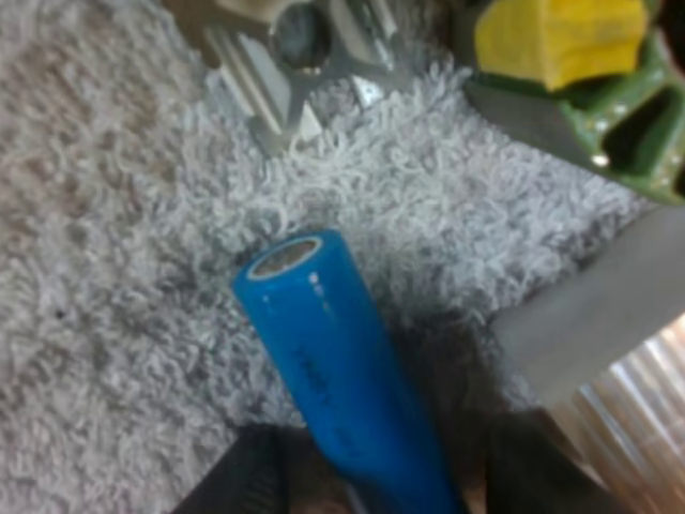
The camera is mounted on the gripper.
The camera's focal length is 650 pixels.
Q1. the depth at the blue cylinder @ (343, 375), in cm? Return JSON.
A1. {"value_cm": 8.4}

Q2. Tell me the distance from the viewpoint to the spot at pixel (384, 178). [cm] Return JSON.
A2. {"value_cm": 9.9}

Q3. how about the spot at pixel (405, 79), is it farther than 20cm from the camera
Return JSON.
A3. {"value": false}

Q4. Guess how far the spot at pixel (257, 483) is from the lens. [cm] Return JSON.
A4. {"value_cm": 9.1}

